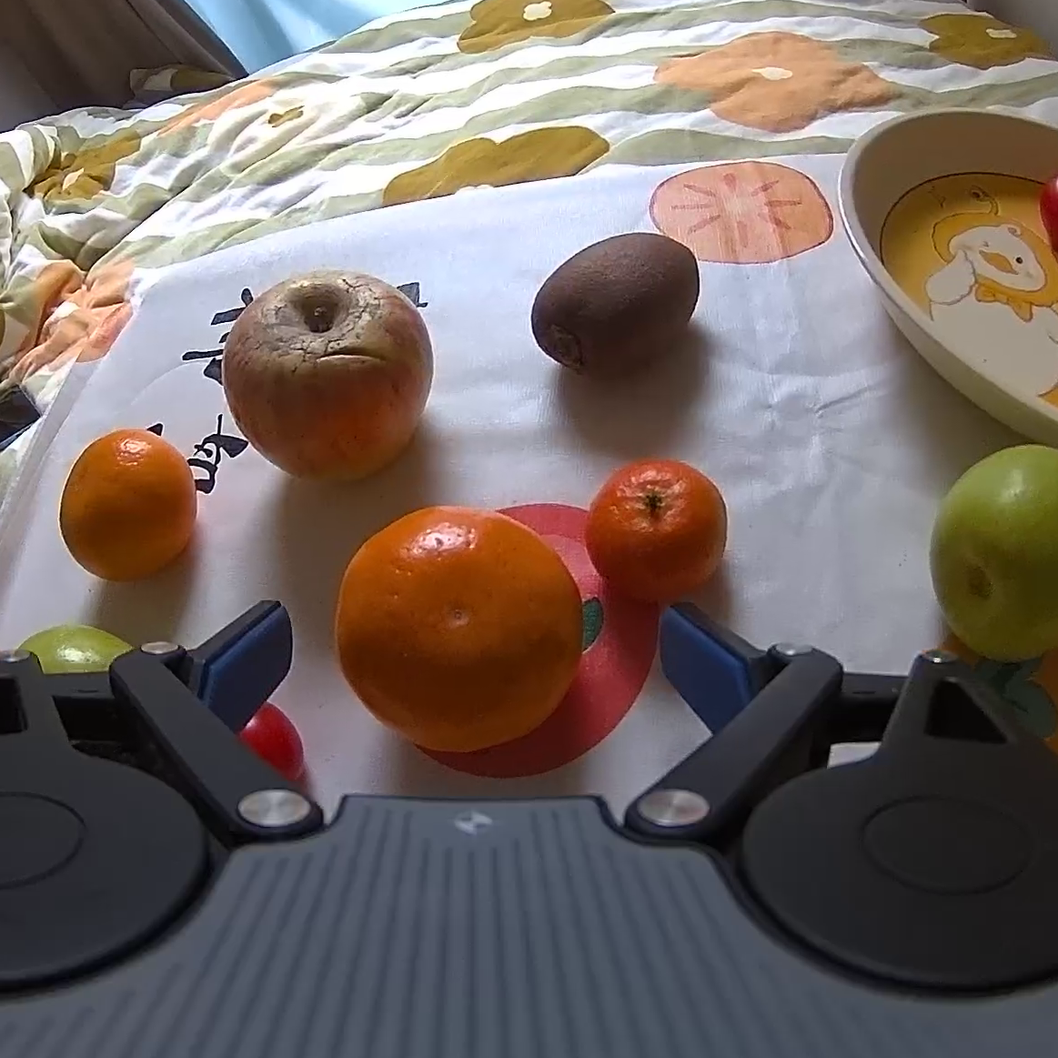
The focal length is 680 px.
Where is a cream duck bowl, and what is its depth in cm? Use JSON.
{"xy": [863, 227], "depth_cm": 21.0}
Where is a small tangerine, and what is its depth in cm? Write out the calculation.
Location: (654, 529)
Edge pixels: (643, 601), (669, 460)
Span in the image = sqrt((669 - 643)^2 + (601 - 460)^2) = 143 px
Actual span: about 3.9 cm
Distance = focal length * actual span / span in the image = 680 * 3.9 / 143 = 18.5 cm
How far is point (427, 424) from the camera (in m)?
0.251
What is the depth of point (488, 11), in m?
1.019
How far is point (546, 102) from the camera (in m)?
0.750
